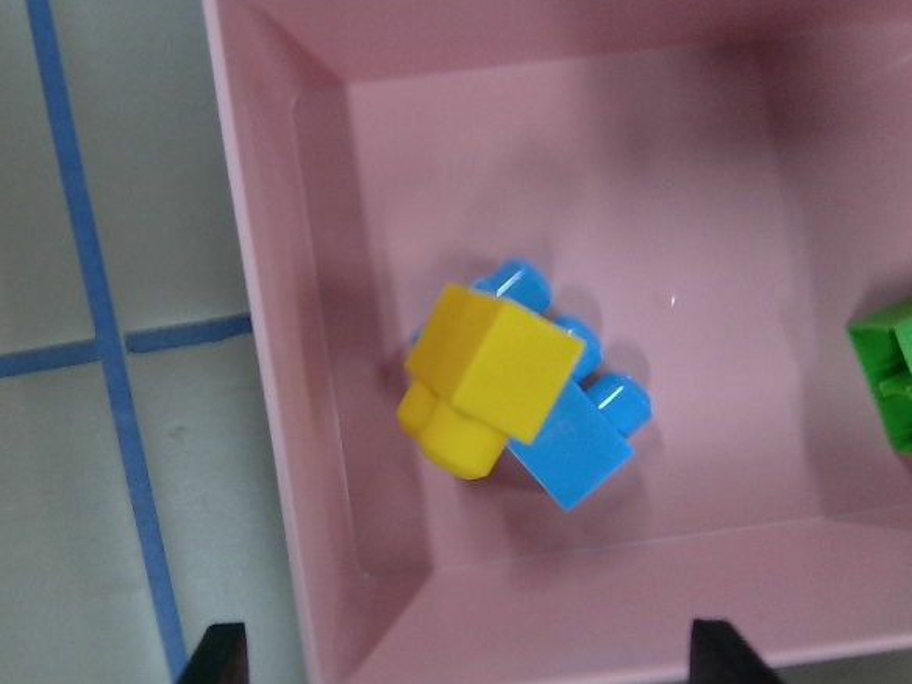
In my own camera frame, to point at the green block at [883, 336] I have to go up.
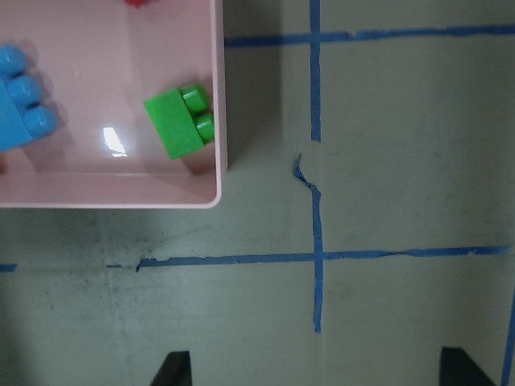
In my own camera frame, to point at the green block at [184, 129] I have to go up.
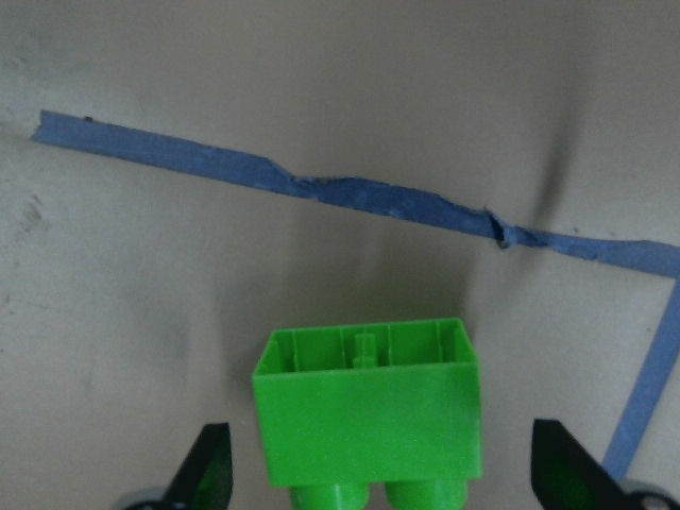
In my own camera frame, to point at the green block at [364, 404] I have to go up.
